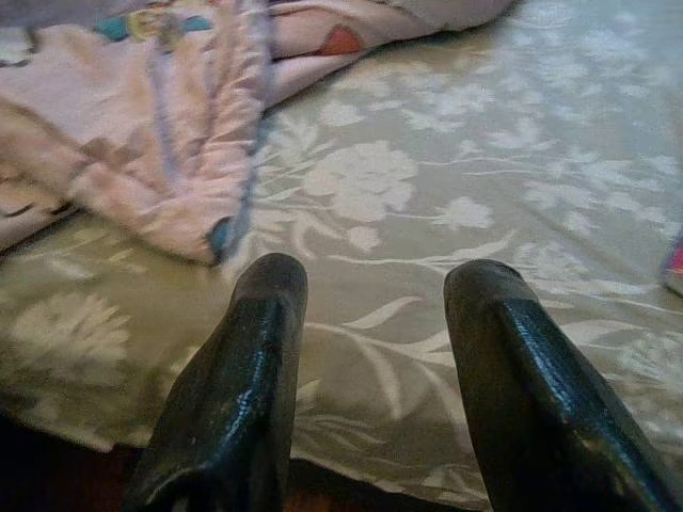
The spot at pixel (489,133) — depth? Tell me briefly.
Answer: Roughly 38.8 cm from the viewpoint.
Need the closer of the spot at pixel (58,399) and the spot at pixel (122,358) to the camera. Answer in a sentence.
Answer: It's the spot at pixel (122,358).
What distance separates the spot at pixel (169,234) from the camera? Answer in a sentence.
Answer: The depth is 28.6 cm.
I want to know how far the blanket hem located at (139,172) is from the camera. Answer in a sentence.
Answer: I'd say 30.6 cm.
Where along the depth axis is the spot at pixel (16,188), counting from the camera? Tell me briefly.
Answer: Depth: 30.5 cm.
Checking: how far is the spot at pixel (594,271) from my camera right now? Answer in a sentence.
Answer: It's roughly 29.3 cm from the lens.
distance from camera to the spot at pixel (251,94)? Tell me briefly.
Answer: Depth: 36.7 cm.
